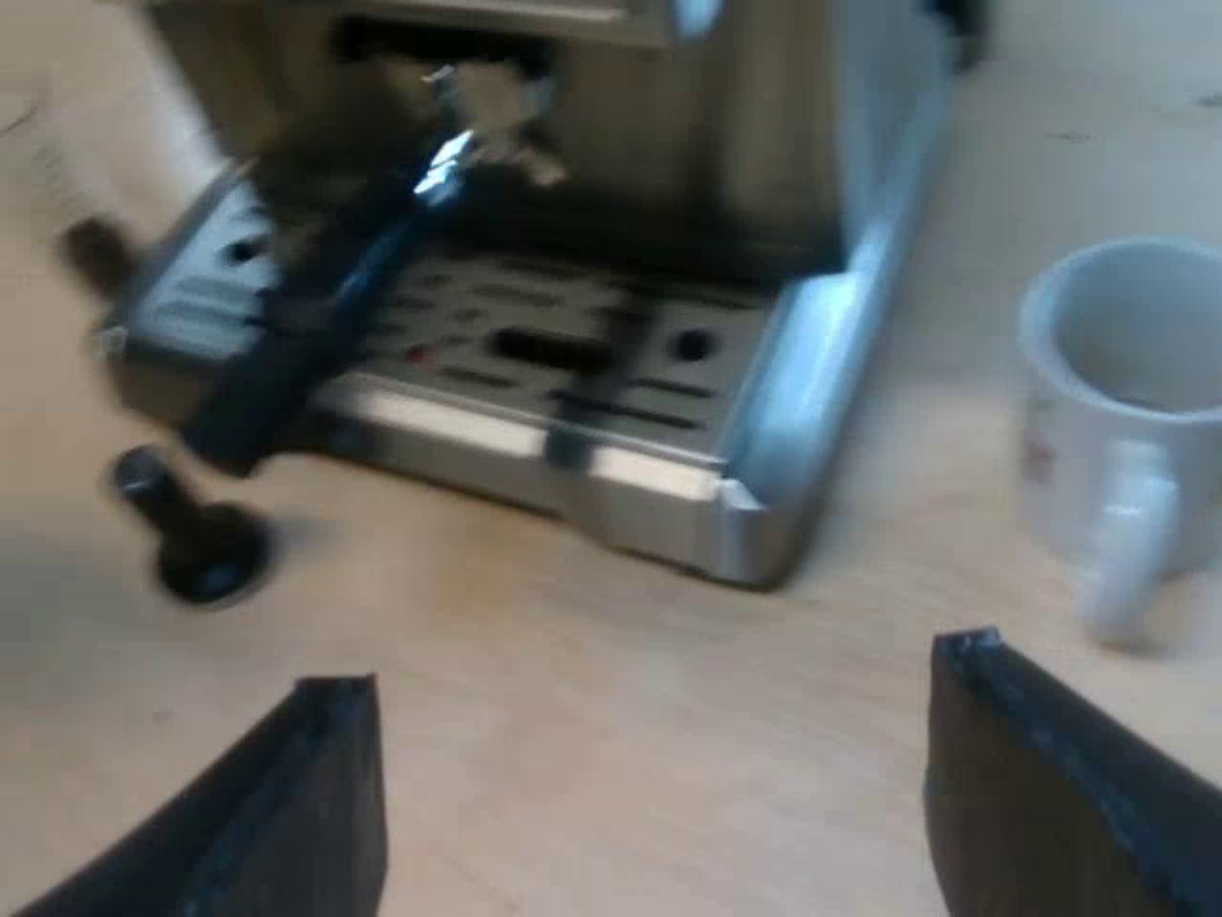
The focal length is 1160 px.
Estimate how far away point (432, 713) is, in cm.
44.6
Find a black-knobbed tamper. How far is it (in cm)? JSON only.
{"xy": [191, 532], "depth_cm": 47.2}
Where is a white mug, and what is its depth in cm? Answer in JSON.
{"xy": [1127, 411], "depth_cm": 36.6}
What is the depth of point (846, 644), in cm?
43.5
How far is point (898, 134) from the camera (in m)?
0.51
